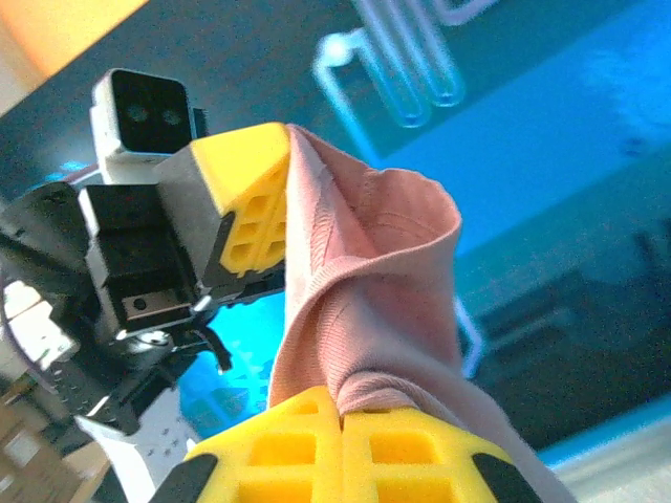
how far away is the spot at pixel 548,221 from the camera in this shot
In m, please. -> 0.612
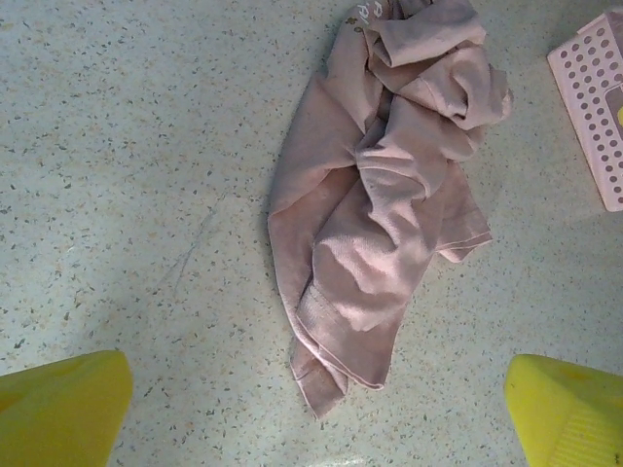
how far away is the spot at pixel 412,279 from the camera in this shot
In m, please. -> 0.299
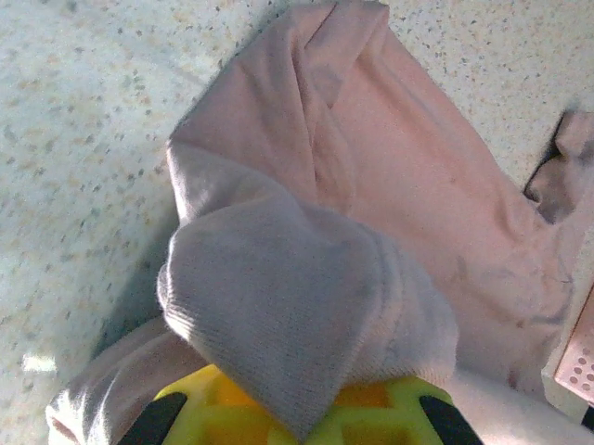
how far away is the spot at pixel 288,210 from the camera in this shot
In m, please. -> 0.110
